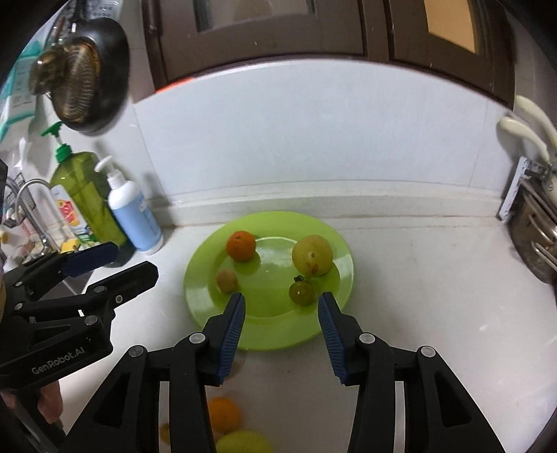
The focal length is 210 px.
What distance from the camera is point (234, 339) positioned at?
8.9 centimetres

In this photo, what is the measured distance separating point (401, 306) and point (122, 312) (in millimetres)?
393

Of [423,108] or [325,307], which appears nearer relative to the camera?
[325,307]

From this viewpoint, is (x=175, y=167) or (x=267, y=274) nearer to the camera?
(x=267, y=274)

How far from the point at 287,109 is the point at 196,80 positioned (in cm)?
13.8

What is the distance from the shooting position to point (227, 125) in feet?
0.885

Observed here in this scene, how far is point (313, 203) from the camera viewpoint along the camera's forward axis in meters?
0.339

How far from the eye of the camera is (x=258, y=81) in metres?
0.223

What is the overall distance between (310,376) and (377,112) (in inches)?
13.19

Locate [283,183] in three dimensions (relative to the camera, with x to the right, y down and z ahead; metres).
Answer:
(0.004, -0.089, 0.334)

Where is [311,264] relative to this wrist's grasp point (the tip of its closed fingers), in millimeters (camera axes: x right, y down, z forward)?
(32, -9, 107)

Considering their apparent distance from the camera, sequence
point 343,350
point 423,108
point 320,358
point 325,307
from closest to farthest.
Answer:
1. point 343,350
2. point 325,307
3. point 320,358
4. point 423,108

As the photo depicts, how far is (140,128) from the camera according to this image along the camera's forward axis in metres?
0.262

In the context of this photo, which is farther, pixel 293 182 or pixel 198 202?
pixel 198 202

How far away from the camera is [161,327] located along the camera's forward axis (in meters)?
0.234

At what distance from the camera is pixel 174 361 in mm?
61

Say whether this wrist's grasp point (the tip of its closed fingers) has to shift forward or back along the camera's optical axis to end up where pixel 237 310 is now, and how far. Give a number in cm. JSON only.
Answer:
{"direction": "back", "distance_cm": 2.7}

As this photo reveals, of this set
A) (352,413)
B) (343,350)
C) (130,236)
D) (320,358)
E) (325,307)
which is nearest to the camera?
(343,350)

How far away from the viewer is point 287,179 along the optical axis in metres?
0.329

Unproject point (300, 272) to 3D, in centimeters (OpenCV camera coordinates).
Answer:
(2.2, 3.9, 25.1)

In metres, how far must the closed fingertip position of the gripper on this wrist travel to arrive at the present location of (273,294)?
0.129

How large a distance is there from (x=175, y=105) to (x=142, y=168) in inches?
5.46

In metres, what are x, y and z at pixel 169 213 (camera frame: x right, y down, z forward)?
(-0.214, -0.050, 0.370)

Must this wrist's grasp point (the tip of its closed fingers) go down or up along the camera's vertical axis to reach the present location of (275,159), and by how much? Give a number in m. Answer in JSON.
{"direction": "up", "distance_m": 0.156}

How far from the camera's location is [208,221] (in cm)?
37.5

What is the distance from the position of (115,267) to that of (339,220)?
427mm

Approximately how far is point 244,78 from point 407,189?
11.96 inches
